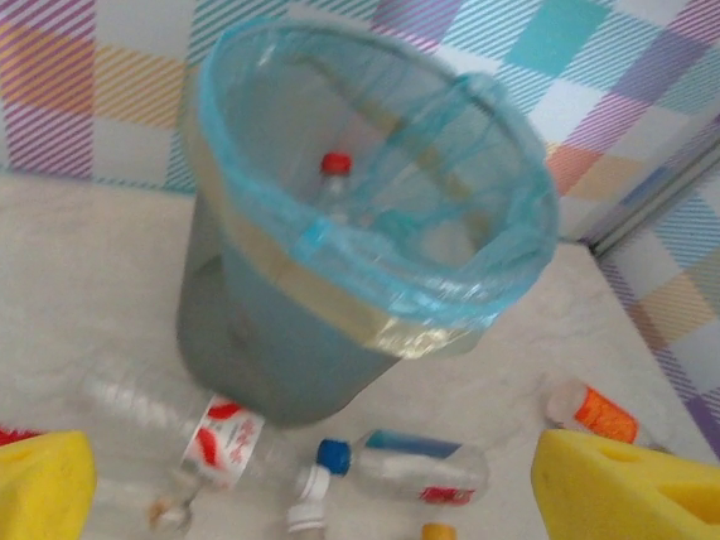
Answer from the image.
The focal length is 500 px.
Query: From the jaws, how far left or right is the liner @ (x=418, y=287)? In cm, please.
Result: Right: 5.4 centimeters.
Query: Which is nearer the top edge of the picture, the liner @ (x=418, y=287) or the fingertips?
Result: The liner @ (x=418, y=287).
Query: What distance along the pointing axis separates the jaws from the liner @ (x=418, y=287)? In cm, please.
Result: 15.3 centimeters.
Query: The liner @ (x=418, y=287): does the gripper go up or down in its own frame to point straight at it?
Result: Down.
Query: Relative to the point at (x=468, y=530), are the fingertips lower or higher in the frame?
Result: Higher.
